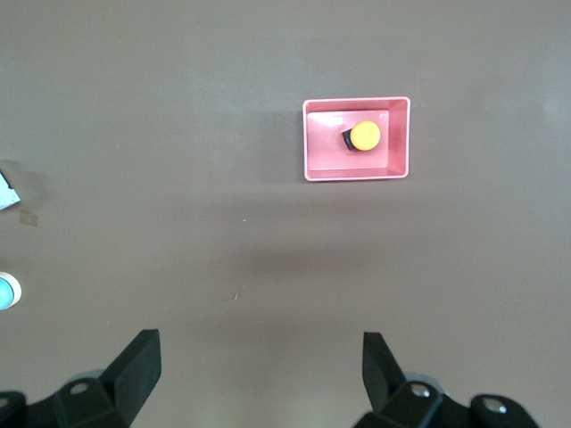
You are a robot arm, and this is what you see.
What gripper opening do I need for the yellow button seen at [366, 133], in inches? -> about 1.6 in
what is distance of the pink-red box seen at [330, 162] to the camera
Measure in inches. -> about 21.5 in
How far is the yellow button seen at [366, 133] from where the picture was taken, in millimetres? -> about 459 mm
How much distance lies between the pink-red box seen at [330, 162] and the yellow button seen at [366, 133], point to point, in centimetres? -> about 9.9 cm
